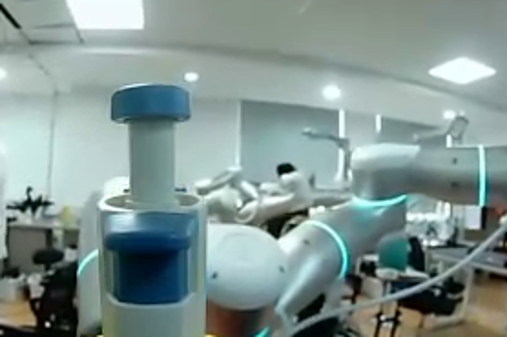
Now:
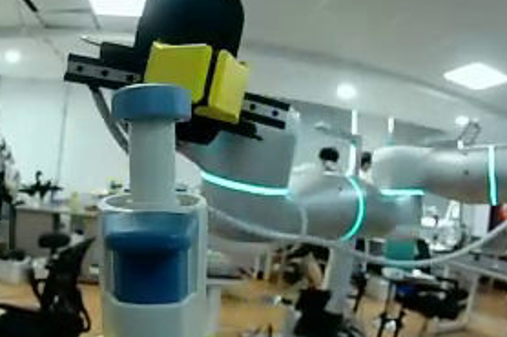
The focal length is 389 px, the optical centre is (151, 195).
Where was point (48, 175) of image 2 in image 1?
[38, 190]
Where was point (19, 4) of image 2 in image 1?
[2, 22]
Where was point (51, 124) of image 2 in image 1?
[40, 139]
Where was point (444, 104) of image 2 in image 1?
[430, 100]
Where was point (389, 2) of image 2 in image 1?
[371, 3]
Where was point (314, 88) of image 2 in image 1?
[300, 90]
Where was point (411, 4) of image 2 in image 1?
[393, 4]
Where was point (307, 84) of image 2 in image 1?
[293, 87]
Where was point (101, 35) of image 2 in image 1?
[85, 48]
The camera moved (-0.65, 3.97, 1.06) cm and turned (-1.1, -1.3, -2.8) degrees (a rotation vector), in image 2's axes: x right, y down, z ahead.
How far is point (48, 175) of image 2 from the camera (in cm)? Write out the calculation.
Match in image 1: (38, 190)
Lens distortion: small
Without the rotation = (38, 190) rotated by (1.1, 1.3, 2.8) degrees = (48, 177)
Parallax in y = 177 - 175 = 2 px, too small to triangulate
Estimated depth ≈ 528.1 cm
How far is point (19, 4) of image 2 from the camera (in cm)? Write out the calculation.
Match in image 1: (2, 22)
Lens distortion: too large to triangulate
Estimated depth ≈ 307.8 cm
